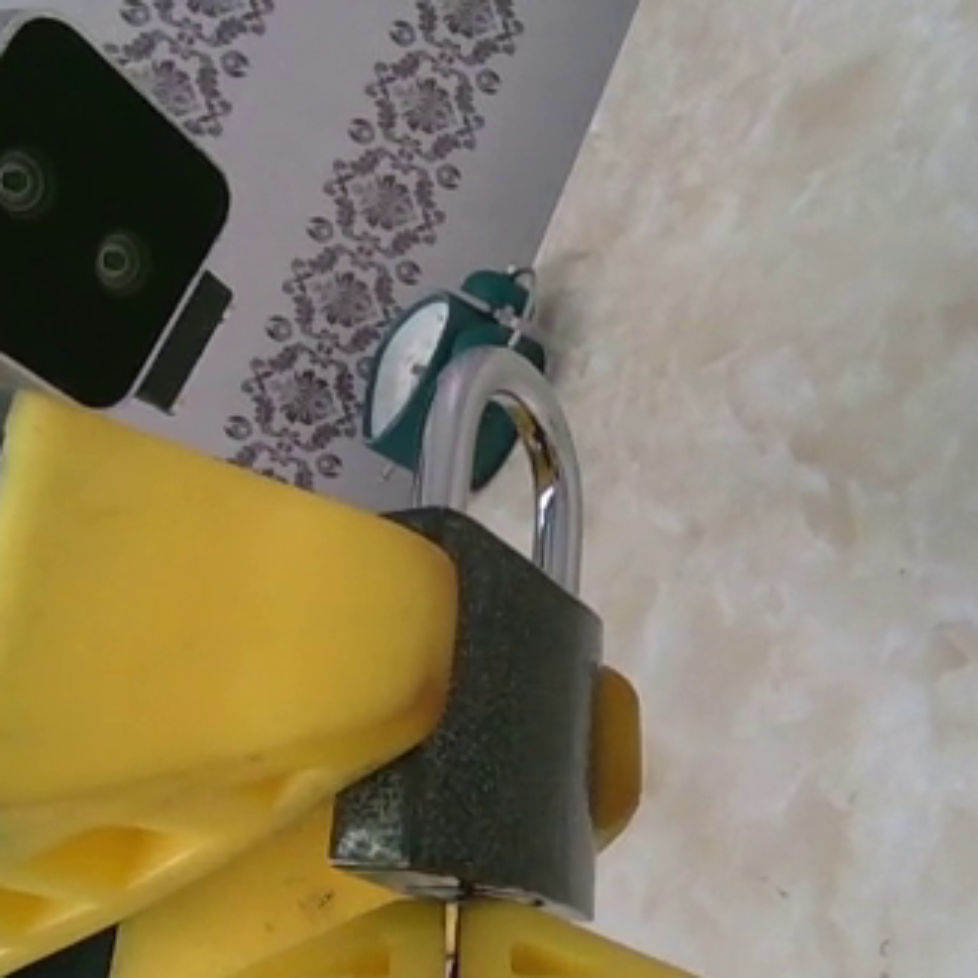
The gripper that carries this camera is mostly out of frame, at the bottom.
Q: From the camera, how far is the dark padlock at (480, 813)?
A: Approx. 3.5 inches
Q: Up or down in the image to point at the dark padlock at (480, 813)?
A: Up
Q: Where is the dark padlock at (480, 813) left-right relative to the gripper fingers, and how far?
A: 0.1 inches to the right
